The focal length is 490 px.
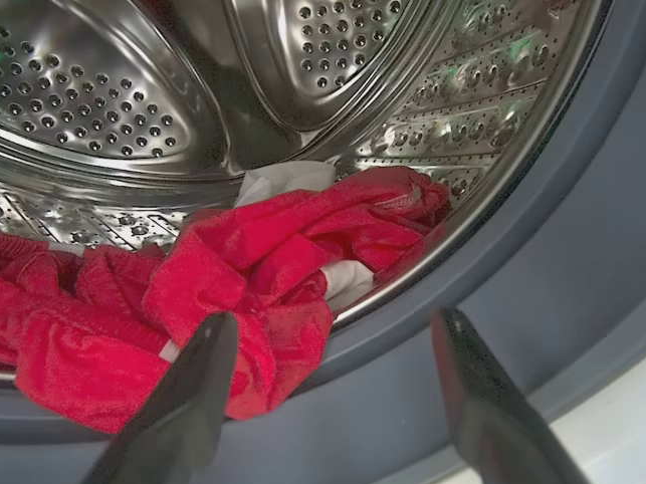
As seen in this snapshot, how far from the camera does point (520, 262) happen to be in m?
0.18

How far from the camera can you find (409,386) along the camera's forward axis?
0.18m

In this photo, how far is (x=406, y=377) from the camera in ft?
0.60

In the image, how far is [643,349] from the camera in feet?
0.45

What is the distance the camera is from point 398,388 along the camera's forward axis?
18.3 centimetres

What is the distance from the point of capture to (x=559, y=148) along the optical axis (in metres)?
0.18

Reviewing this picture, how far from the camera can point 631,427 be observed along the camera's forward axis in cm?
19.0

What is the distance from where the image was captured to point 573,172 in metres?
0.18
